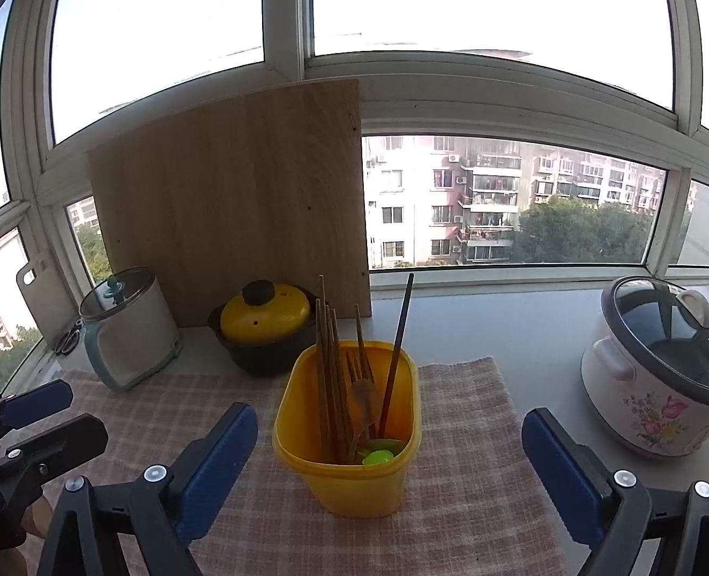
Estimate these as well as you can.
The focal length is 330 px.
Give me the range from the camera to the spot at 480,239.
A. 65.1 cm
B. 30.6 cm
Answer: A.
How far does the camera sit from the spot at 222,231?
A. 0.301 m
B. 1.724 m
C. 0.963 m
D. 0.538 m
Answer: D.
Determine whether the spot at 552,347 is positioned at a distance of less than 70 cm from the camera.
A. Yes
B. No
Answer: A.
